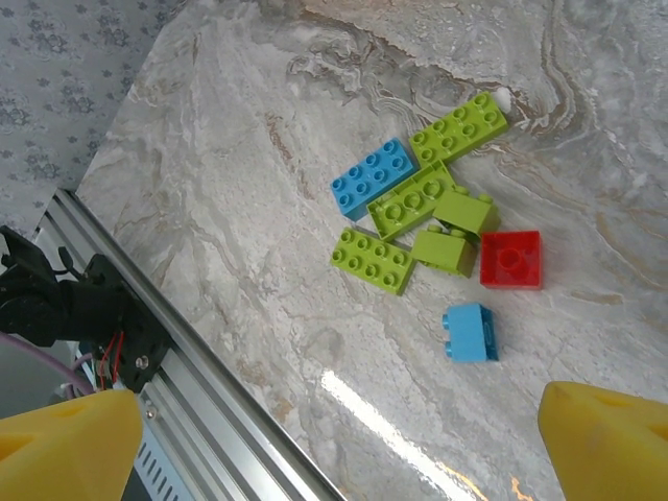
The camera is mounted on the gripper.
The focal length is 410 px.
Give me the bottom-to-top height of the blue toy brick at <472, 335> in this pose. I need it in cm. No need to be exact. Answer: Approximately 3 cm
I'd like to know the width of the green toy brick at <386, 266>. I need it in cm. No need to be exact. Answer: Approximately 3 cm
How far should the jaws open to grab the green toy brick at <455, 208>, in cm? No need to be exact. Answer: Approximately 2 cm
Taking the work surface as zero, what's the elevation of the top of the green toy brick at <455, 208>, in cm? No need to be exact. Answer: Approximately 3 cm
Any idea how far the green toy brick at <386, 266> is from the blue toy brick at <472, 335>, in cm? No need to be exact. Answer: Approximately 8 cm
